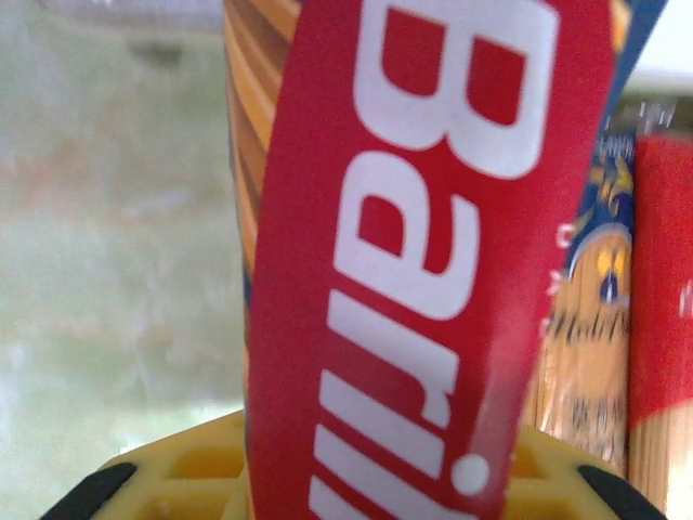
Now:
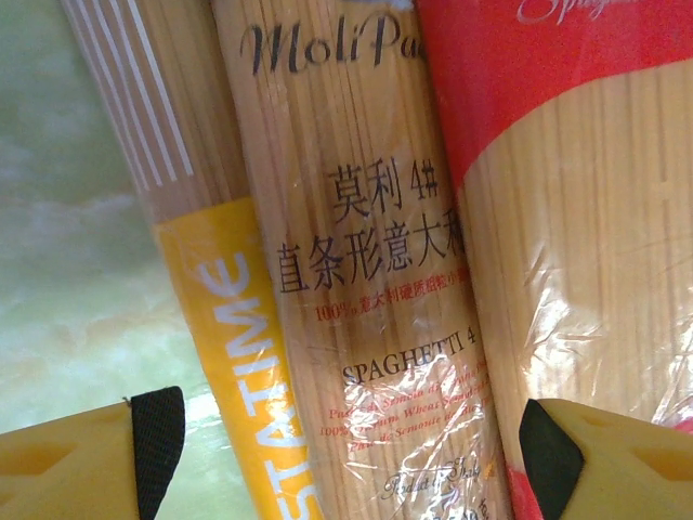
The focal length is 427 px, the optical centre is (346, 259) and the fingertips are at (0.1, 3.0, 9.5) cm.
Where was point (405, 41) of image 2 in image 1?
[624, 325]
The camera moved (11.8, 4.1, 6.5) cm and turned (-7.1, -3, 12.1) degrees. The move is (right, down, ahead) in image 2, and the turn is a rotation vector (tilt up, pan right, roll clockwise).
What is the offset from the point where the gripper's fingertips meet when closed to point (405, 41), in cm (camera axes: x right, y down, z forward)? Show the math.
In image 1: (624, 325)
Lens distortion: small
With the camera's turn undone = (624, 325) rotated by (7.1, 3, -12.1) degrees = (658, 209)
Shift in x = 658 − 405 = 253 px
Pixels from centre = 658 − 346 = 312 px
Depth = (focal length × move right − pixels from centre × move ahead) ÷ shift = (427 × 11.8 − 312 × 6.5) ÷ 253 = (5038.6 − 2028) ÷ 253 = 3010.6 ÷ 253 = 11.9 cm
Right of the camera = (x − centre x) × depth ÷ focal length = (405 − 346) × 11.9 ÷ 427 = 1.6 cm
Down from the camera = (y − centre y) × depth ÷ focal length = (41 − 259) × 11.9 ÷ 427 = -6.1 cm
From the fingertips = (right, down, depth) − fingertips = (1.6, -6.1, 11.9) − (0.1, 3.0, 9.5) = (1.5, -9.1, 2.4) cm
Would closing now pinch that exact spot? no
